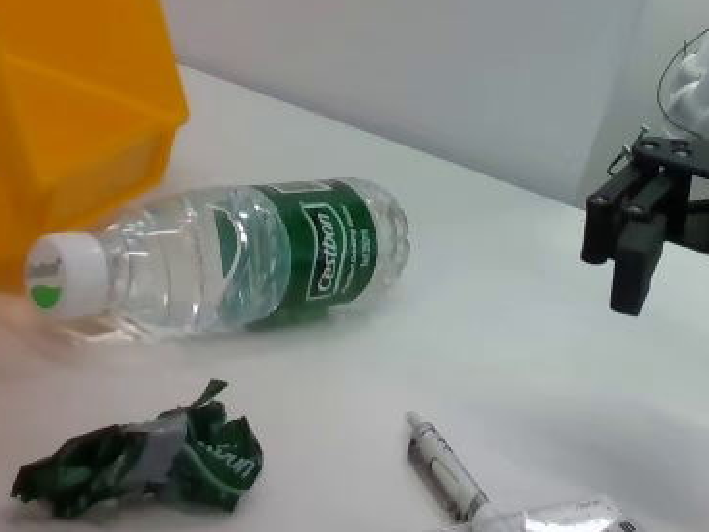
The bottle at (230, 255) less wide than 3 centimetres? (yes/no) No
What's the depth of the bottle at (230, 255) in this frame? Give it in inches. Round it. 19
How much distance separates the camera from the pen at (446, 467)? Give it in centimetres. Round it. 44
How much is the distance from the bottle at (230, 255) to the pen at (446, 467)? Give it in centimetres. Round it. 12
